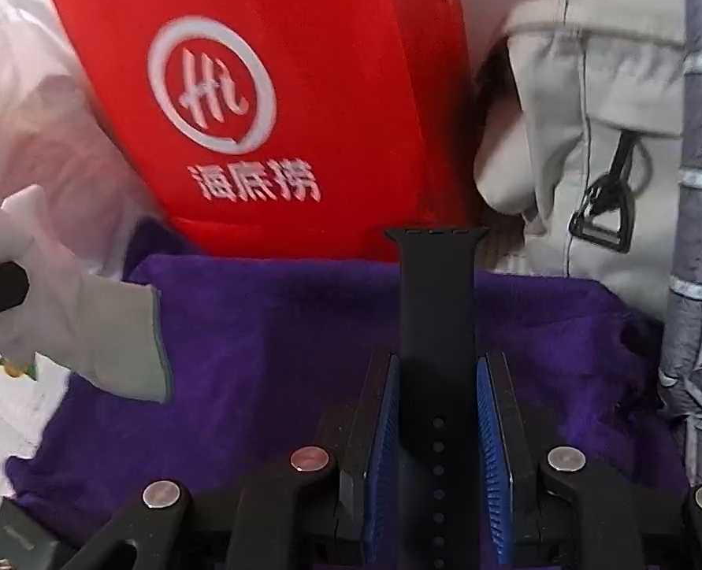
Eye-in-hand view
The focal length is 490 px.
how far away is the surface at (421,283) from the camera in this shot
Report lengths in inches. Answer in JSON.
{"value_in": 5.4}

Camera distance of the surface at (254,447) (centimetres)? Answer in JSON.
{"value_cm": 26.9}

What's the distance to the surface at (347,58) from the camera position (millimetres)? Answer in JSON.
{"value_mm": 207}

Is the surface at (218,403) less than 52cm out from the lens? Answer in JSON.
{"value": true}

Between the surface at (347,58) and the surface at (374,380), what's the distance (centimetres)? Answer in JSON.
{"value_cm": 16.1}

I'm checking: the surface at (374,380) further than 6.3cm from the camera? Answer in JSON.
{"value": true}

